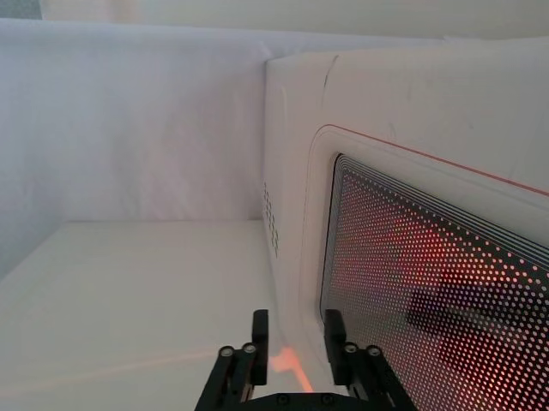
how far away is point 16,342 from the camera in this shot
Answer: About 0.319m from the camera.
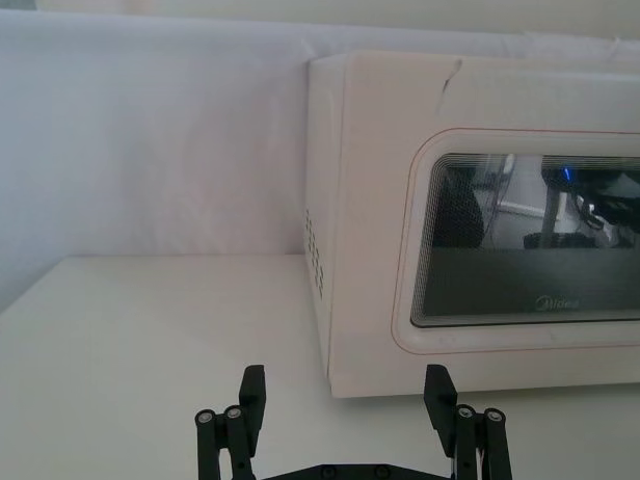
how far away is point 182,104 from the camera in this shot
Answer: About 0.494m from the camera.
